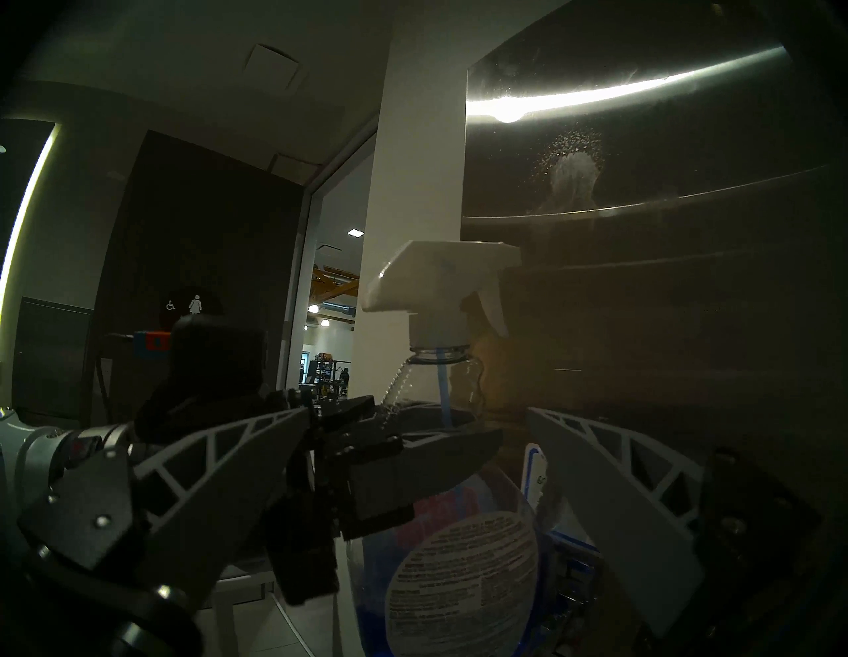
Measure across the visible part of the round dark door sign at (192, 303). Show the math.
Real size ≈ 28.0 cm
Opposite edges: (159, 314), (217, 296)
Size in the image = sqrt((217 - 159)^2 + (314 - 296)^2) = 61 px
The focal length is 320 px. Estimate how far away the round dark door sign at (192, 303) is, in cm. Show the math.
Distance from the camera = focal length * real size / size in the image = 320 * 28.0 / 61 = 146.9 cm
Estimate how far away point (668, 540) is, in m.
0.049
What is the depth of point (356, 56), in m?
1.305
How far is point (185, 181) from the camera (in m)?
1.450
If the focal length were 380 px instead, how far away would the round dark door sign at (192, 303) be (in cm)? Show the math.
Distance from the camera = focal length * real size / size in the image = 380 * 28.0 / 61 = 174.4 cm
